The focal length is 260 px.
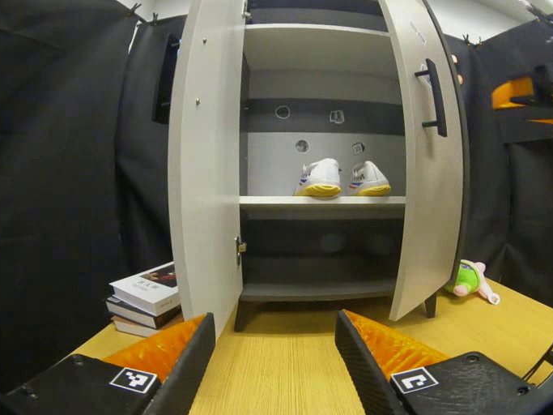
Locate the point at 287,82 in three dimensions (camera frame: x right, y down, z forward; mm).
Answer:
(33, -435, 709)

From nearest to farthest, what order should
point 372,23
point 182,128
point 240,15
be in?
point 182,128
point 240,15
point 372,23

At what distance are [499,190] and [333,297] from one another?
3.166ft

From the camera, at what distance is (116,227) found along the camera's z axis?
0.83 m

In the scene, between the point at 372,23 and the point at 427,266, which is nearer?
the point at 427,266

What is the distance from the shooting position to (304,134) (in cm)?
73.5

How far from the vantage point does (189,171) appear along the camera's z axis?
246 mm

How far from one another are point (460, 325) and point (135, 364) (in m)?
0.64

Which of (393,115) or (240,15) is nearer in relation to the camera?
(240,15)

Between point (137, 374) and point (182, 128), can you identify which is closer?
point (137, 374)

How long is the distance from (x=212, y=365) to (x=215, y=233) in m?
0.30

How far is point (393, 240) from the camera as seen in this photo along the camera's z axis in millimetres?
745

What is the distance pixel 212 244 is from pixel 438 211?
34.7 cm

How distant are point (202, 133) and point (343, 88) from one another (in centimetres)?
62.2

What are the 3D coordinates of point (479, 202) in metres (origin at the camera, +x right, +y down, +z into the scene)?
(0.838, -0.020, 0.830)

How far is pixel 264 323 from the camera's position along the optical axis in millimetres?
542

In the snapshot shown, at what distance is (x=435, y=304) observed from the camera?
50.0cm

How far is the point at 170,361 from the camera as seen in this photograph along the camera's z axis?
8.8cm

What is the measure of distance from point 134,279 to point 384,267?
0.60 meters

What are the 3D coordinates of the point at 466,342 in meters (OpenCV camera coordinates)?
(0.397, 0.328, 0.362)

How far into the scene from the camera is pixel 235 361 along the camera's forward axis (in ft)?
1.32

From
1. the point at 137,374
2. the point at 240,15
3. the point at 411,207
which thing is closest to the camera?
the point at 137,374

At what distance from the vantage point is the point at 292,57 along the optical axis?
0.60 metres
